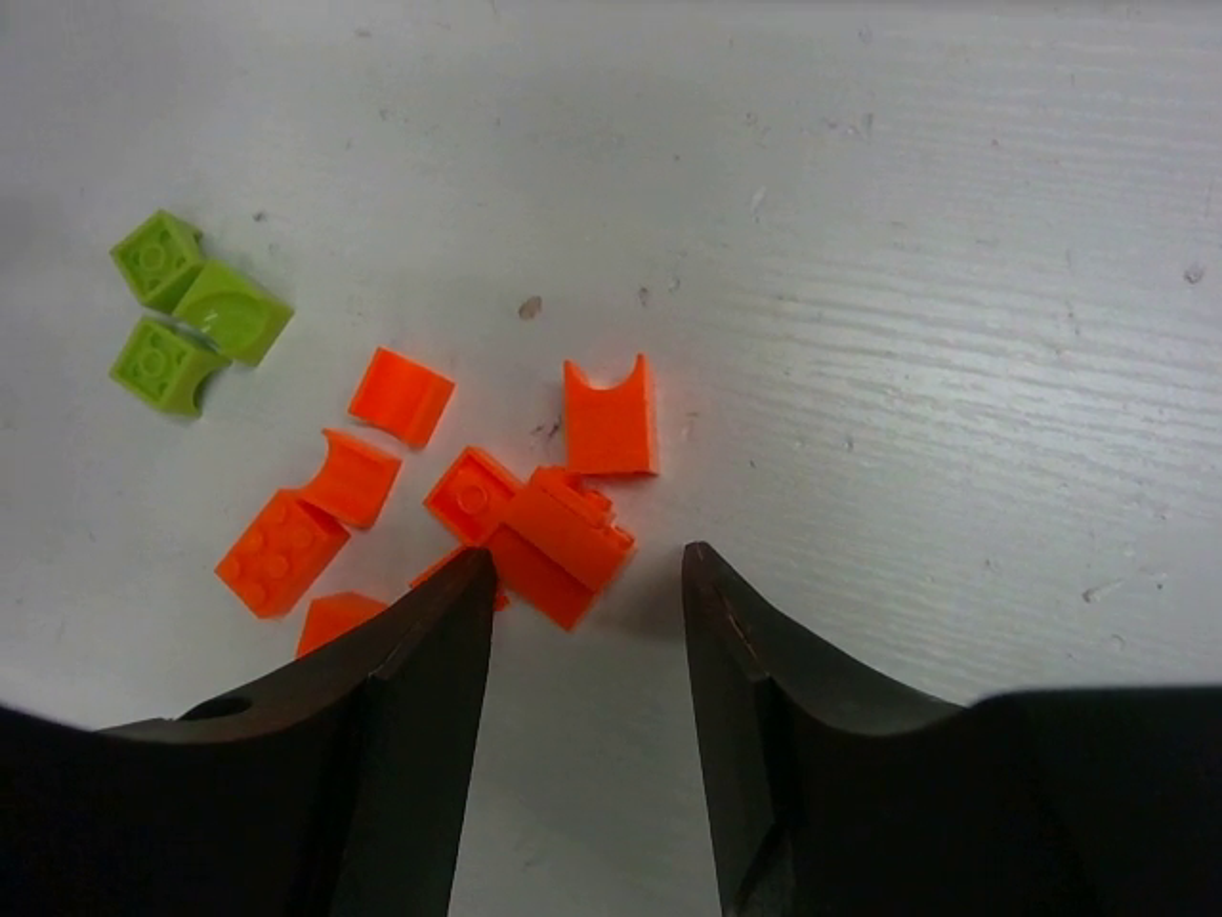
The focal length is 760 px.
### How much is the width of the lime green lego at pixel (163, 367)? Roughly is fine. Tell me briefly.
Approximately 2 cm.

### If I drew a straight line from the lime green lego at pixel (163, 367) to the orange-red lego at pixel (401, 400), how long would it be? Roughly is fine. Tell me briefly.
I'd say 5 cm.

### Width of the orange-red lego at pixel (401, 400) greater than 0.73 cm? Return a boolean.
True

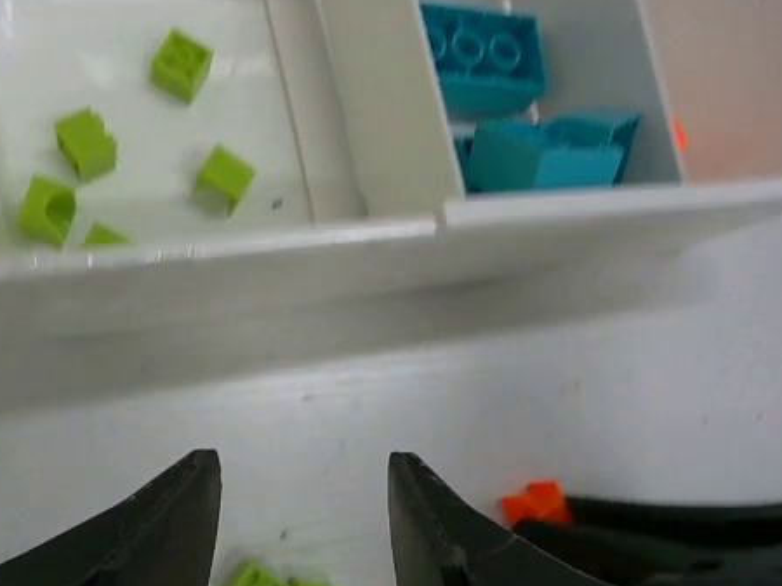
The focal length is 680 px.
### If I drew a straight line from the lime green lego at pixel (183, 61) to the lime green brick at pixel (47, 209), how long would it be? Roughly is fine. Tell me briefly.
I'd say 7 cm.

